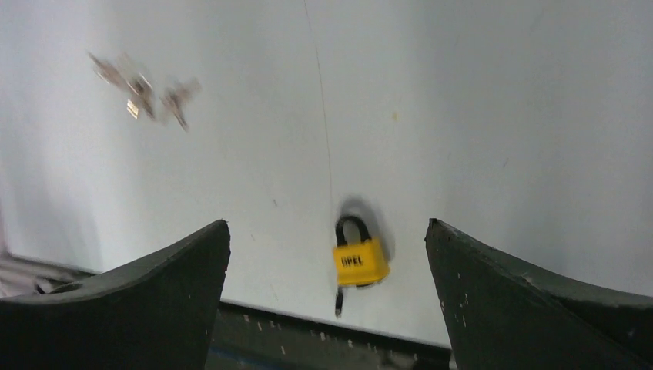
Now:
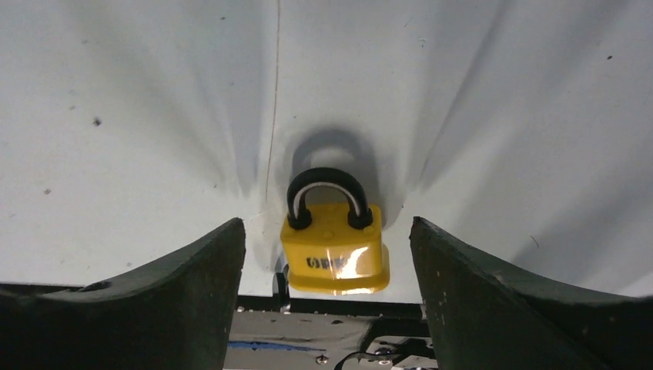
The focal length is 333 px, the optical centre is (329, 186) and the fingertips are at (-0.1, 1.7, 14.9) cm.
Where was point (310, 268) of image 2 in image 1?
[343, 267]
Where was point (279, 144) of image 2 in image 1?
[334, 208]
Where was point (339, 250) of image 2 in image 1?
[355, 252]
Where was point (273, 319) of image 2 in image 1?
[343, 352]
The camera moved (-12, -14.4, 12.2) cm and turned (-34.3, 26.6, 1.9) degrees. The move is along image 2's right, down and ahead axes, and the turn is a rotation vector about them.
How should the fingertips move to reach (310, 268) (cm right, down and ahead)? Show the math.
Match in image 1: (343, 267)
Lens distortion: small
With the camera's turn undone = (343, 267) rotated by (34.3, -26.6, -1.9) degrees = (171, 57)
Disparity in y = 57 − 268 = -211 px
Pixels from centre = 57 − 186 = -129 px
Depth = (focal length × move down − pixels from centre × move ahead) ÷ disparity = (333 × (-14.4) − (-129) × 12.2) ÷ (-211) = (-4795.2 − (-1573.8)) ÷ (-211) = -3221.4 ÷ (-211) = 15.3 cm
Right of the camera = (x − centre x) × depth ÷ focal length = (310 − 329) × 15.3 ÷ 333 = -0.9 cm
Down from the camera = (y − centre y) × depth ÷ focal length = (268 − 186) × 15.3 ÷ 333 = 3.8 cm
From the fingertips = (right, down, depth) − fingertips = (-0.9, 3.8, 15.3) − (-0.1, 1.7, 14.9) = (-0.8, 2.1, 0.4) cm
Would closing now pinch that exact spot? maybe
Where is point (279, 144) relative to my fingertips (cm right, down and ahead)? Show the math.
Match in image 1: (334, 208)
Lens distortion: small
With the camera's turn undone = (334, 208) rotated by (34.3, -26.6, -1.9) degrees = (146, -23)
Disparity in y = -23 − 144 = -167 px
Pixels from centre = -23 − 186 = -209 px
Depth = (focal length × move down − pixels from centre × move ahead) ÷ disparity = (333 × (-14.4) − (-209) × 12.2) ÷ (-167) = (-4795.2 − (-2549.8)) ÷ (-167) = -2245.4 ÷ (-167) = 13.4 cm
Right of the camera = (x − centre x) × depth ÷ focal length = (279 − 329) × 13.4 ÷ 333 = -2.0 cm
Down from the camera = (y − centre y) × depth ÷ focal length = (144 − 186) × 13.4 ÷ 333 = -1.7 cm
From the fingertips = (right, down, depth) − fingertips = (-2.0, -1.7, 13.4) − (-0.1, 1.7, 14.9) = (-1.9, -3.4, -1.5) cm
Would closing now pinch that exact spot? no
